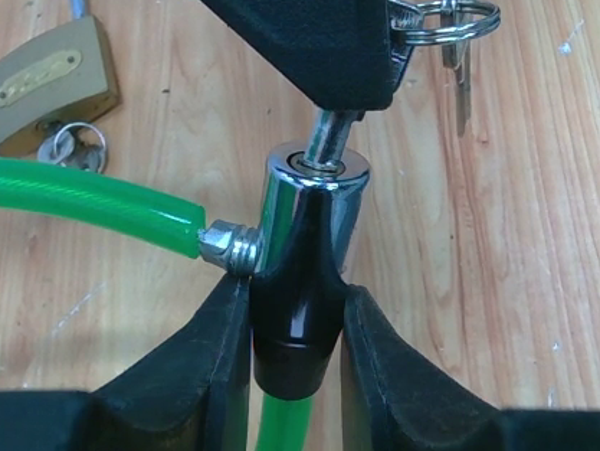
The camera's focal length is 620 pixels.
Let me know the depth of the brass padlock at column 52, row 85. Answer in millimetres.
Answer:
291 millimetres
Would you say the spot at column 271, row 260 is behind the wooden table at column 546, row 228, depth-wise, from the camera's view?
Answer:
No
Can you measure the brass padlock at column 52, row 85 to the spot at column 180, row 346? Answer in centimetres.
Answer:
23.1 centimetres
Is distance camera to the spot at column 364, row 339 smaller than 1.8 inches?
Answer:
No
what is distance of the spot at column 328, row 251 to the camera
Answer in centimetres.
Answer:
12.1 centimetres
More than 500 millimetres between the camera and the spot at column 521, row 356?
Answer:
No
